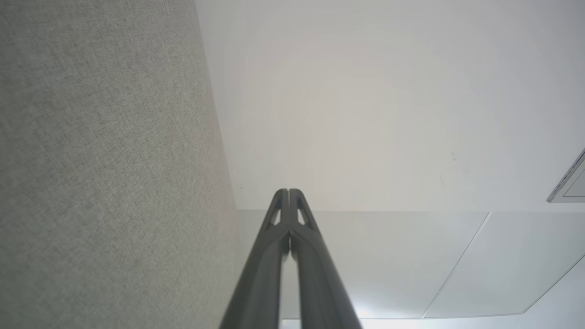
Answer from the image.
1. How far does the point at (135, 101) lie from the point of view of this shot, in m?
0.177 meters.
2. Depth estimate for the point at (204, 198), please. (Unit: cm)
29.9 centimeters.
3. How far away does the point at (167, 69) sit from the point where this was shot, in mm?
226 millimeters.
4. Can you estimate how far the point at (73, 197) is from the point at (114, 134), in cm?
5.0 centimeters.
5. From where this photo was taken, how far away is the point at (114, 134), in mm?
156 millimeters.
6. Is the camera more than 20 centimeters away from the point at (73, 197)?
No.
